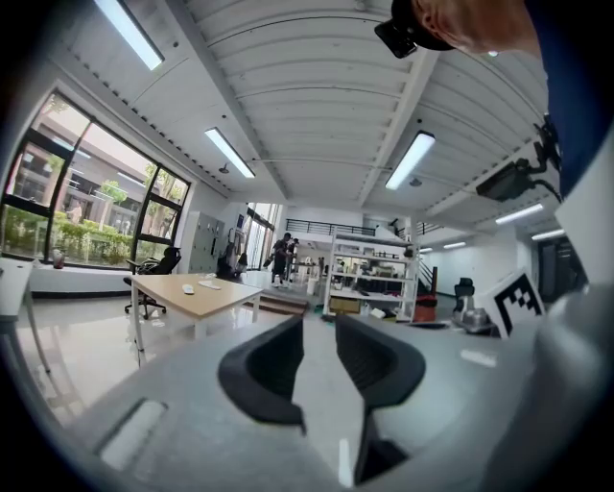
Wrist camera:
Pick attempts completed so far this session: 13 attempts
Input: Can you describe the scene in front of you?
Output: You are in a bright, white-ceilinged indoor workspace seen through a wide fisheye lens, with your two black gripper fingers in the foreground. There are large windows with greenery outside on the left, a wooden-topped table with a dark office chair, and a white shelving unit further back. Someone is standing in the background, and part of a person's arm shows at the upper right.
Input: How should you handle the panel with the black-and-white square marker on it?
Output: Hold it by its edges so the printed pattern isn't covered, scratched or bent.
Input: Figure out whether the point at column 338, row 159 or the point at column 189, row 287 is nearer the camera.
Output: the point at column 189, row 287
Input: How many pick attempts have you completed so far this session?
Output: 13 attempts
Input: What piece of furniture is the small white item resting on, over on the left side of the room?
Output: The wooden-topped table
